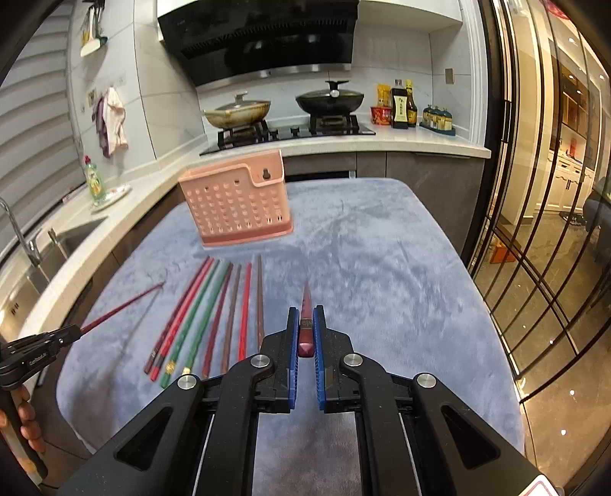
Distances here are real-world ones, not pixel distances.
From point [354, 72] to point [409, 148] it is 27.6 in.
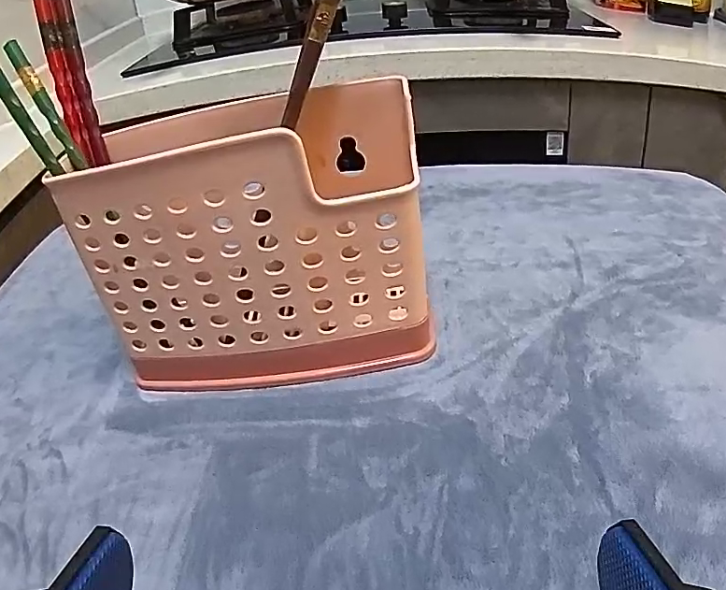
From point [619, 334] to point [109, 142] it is 12.4 in.
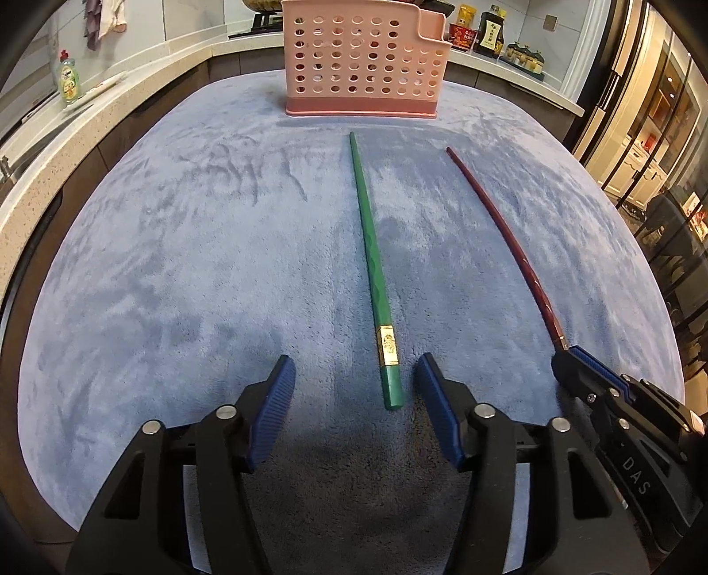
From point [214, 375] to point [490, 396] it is 5.4 in.
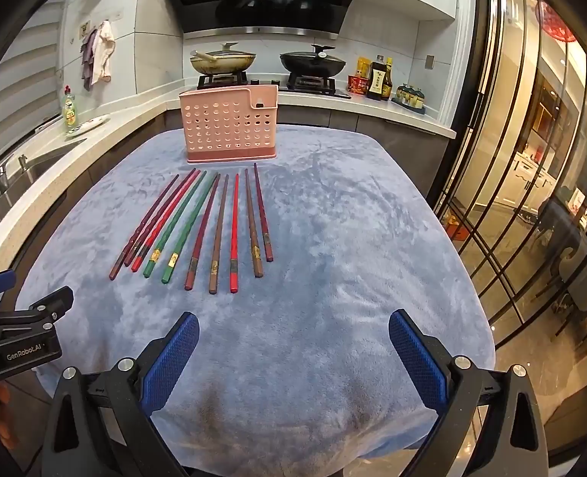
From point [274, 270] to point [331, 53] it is 57.1 in.
